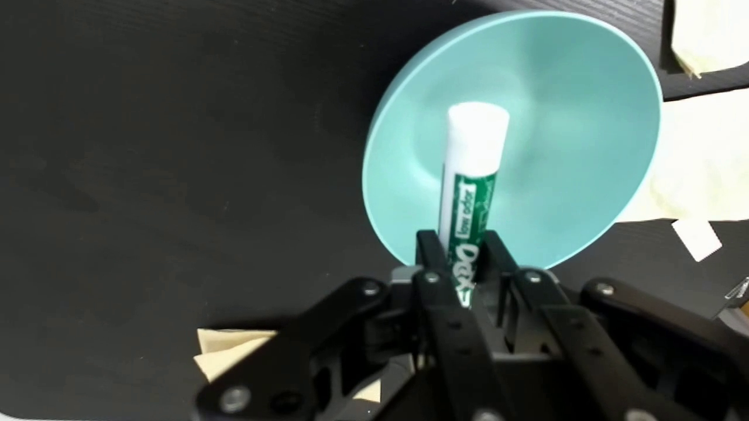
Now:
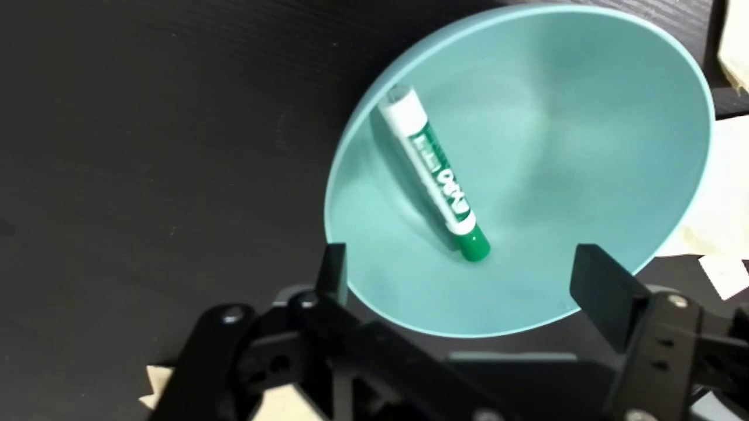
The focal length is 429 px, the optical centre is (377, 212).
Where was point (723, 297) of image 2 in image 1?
[697, 259]
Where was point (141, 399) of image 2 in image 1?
[195, 357]
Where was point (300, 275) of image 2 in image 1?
[329, 243]
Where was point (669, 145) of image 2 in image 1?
[631, 119]
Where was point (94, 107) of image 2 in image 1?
[170, 102]
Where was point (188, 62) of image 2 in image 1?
[246, 63]
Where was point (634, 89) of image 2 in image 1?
[600, 75]
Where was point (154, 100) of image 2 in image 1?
[217, 95]
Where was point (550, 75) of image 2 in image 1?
[534, 66]
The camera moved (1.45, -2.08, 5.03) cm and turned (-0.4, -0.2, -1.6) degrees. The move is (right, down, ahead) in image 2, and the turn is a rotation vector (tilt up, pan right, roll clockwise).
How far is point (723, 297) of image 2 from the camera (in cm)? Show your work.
Same point in image 1: (697, 259)
Lens distortion: small
Corrected for the turn = (697, 259) rotated by (0.4, 0.2, 1.6) degrees = (698, 265)
Shift in y = 265 - 297 = -32 px
Pixels from centre = 265 - 212 = 53 px
Depth = (focal length · move down - pixels from centre · move ahead) / shift = (429 · (-2.08) - 53 · 5.03) / (-32) = (-892.32 - 266.59) / (-32) = -1158.91 / (-32) = 36.2 cm
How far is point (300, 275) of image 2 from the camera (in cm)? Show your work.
Same point in image 1: (329, 243)
Lens distortion: small
Corrected for the turn = (329, 243) rotated by (0.4, 0.2, 1.6) degrees = (330, 239)
Shift in y = 239 - 275 = -36 px
Pixels from centre = 239 - 212 = 27 px
Depth = (focal length · move down - pixels from centre · move ahead) / shift = (429 · (-2.08) - 27 · 5.03) / (-36) = (-892.32 - 135.81) / (-36) = -1028.13 / (-36) = 28.6 cm
